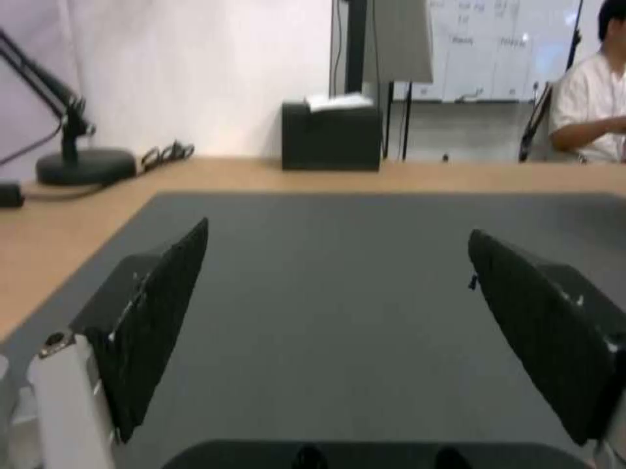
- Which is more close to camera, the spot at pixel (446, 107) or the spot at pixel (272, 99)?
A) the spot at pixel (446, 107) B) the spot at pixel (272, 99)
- B
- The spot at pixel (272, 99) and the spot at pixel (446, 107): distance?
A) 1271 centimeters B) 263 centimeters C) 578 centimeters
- B
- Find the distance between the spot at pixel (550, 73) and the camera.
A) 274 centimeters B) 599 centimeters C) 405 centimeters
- A
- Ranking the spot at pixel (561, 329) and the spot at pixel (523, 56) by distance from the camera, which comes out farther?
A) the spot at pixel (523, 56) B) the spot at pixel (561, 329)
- A
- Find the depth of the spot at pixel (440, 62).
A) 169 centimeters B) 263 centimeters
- B
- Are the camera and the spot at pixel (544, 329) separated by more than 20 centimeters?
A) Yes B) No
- B
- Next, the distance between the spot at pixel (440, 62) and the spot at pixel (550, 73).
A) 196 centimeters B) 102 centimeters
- B
